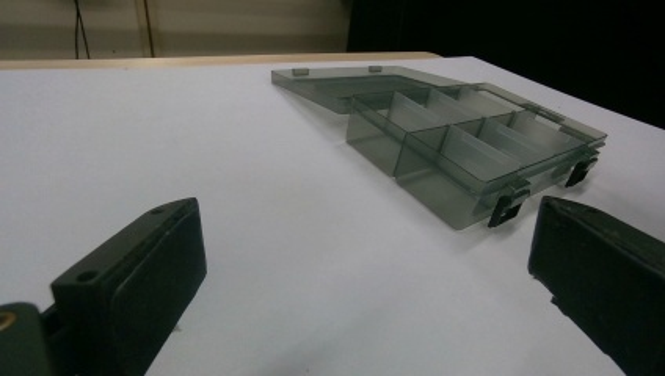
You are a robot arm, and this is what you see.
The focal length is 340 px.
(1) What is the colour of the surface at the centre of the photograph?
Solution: The surface is white.
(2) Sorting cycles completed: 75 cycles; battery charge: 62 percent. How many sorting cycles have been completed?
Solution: A total of 75 sorting cycles have been completed.
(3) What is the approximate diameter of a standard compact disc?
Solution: A standard compact disc is approximately 12 centimetres in diameter.
(4) Judging by depth only, is the point at 206,22 nearer to the viewer than the box at 463,149? Reply YES or NO.
Solution: NO
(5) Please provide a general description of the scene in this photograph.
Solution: A translucent grey plastic case with several compartments rests on a white surface, with its lid open behind it. Two dark gripper fingers are visible at the lower left and lower right of the view. The background includes a pale edge along the far side of the surface and a dark area at the upper right.
(6) the depth at the point at 642,143? Tell me briefly.
Solution: 41.8 cm.
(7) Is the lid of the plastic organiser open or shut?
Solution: The lid of the organiser is open.
